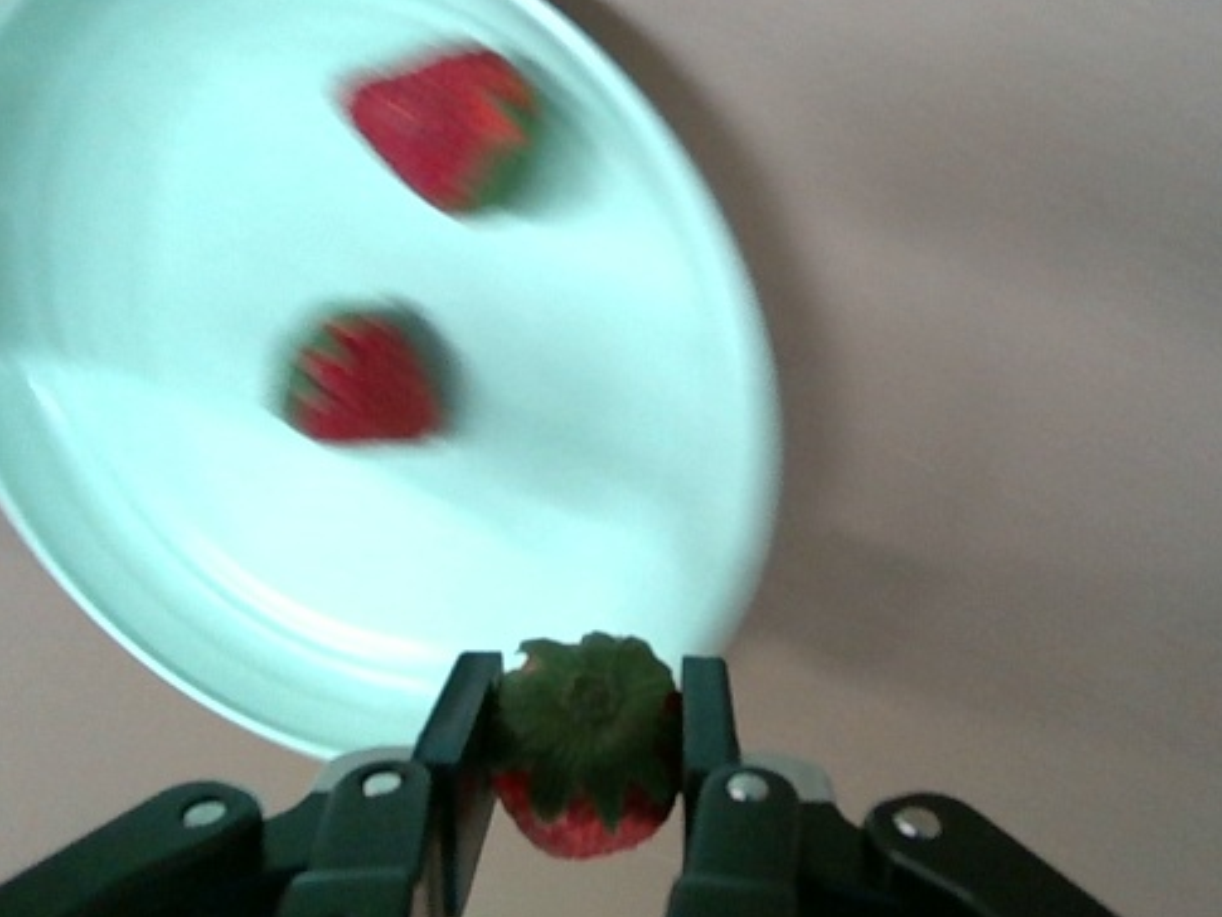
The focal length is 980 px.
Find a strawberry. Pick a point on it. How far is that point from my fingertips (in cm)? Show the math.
Where the fingertips would meet: at (589, 747), depth ~ 16.4 cm
Strawberry: at (583, 744), depth ~ 14.3 cm
Ahead = object depth - fingertip depth = 14.3 - 16.4 = -2.1 cm
Right of the fingertips ~ 0.0 cm
Down from the fingertips ~ -0.9 cm
Straight-line distance = sqrt(ahead**2 + right**2 + down**2) = sqrt((-2.1)**2 + 0.0**2 + (-0.9)**2) = 2.3 cm
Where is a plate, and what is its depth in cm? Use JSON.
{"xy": [139, 520], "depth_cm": 25.3}
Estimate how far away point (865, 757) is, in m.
0.234
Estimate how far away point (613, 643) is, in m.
0.155
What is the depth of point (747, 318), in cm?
17.5
